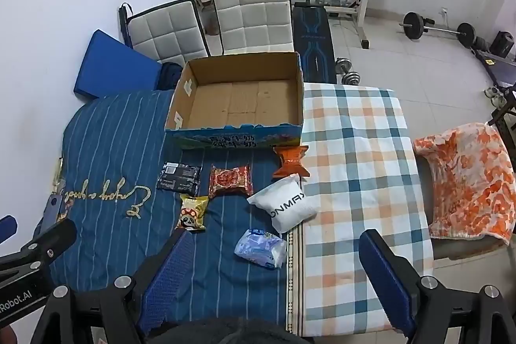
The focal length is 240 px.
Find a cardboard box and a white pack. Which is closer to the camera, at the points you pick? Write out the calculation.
Cardboard box: at (245, 100), depth: about 69.5 cm
White pack: at (284, 200), depth: about 51.1 cm
Depths: 51.1 < 69.5
Answer: white pack
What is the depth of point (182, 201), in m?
0.578
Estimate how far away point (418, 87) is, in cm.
161.7
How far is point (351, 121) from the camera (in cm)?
64.4
